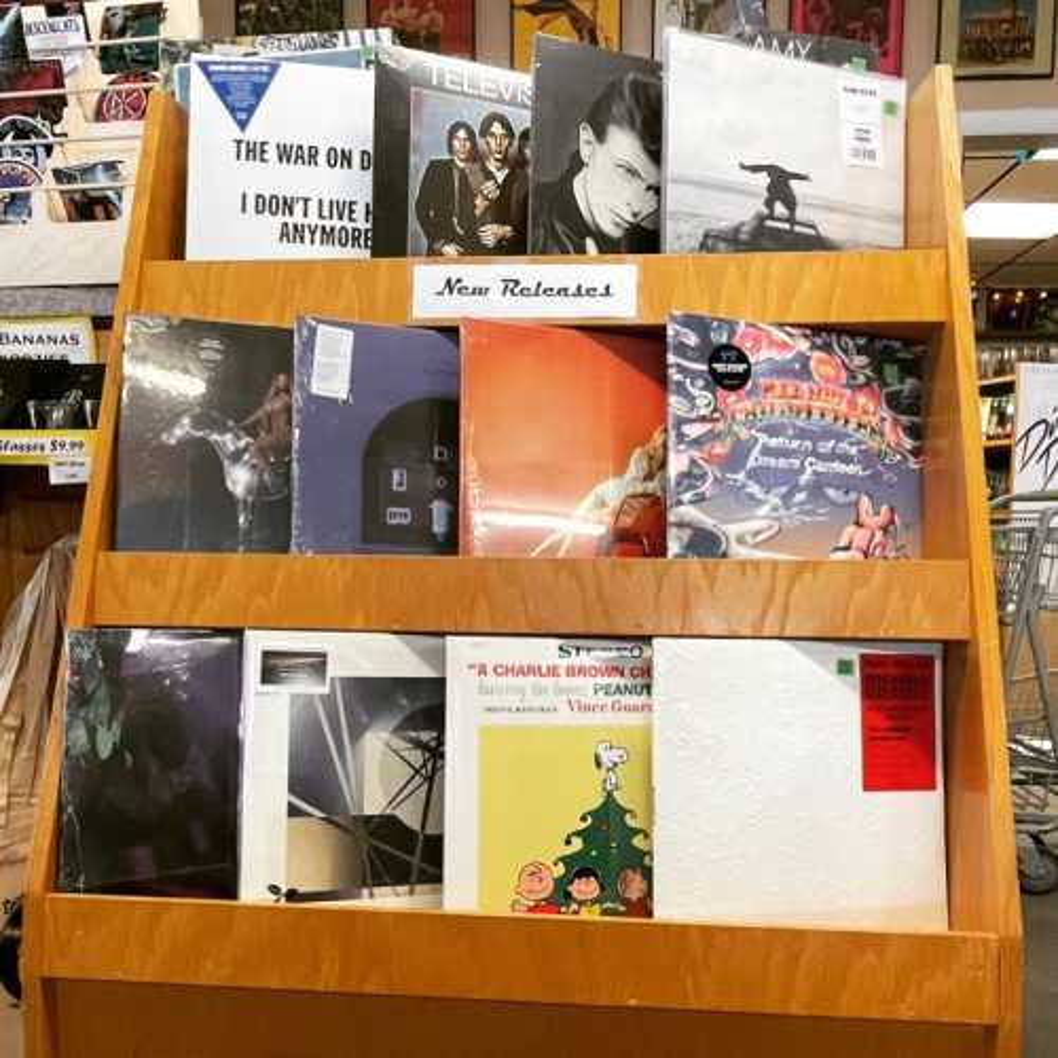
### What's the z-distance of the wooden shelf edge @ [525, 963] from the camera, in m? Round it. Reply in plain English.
Maybe 1.9 m.

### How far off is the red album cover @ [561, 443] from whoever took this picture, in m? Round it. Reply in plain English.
Its depth is about 2.2 m.

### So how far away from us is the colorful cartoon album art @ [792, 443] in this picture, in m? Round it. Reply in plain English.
About 2.1 m.

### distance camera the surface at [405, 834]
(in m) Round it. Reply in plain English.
2.1 m.

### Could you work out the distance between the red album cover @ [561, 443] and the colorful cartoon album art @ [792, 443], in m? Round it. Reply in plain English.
It comes to 0.3 m.

